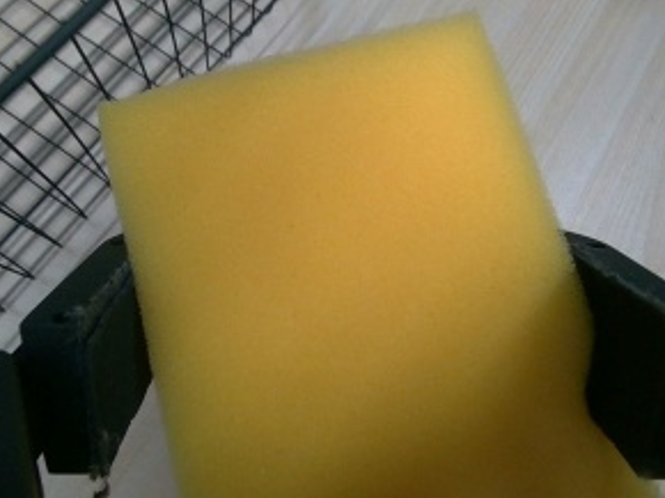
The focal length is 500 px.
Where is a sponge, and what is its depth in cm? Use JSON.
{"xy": [368, 324], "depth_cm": 7.6}
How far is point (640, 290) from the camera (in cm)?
7.1
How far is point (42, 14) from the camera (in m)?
0.190
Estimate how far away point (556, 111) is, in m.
0.204
